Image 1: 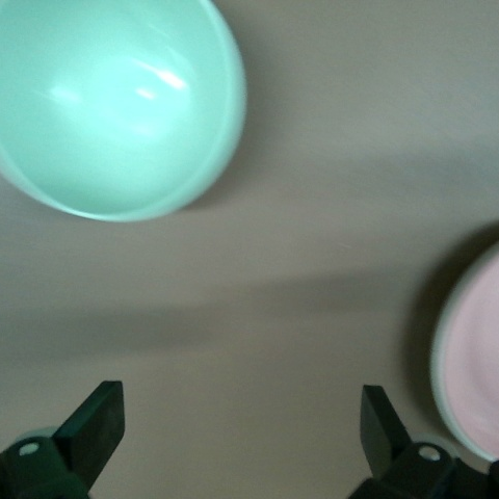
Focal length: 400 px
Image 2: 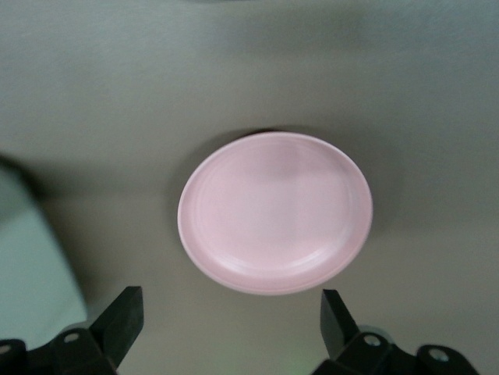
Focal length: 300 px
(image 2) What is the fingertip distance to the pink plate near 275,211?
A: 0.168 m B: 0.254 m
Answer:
A
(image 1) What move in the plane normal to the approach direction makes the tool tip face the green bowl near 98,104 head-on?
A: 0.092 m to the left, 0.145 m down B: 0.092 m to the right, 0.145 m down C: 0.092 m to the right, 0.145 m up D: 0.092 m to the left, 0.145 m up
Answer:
D
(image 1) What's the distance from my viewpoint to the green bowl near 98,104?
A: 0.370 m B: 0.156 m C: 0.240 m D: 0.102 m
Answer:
C
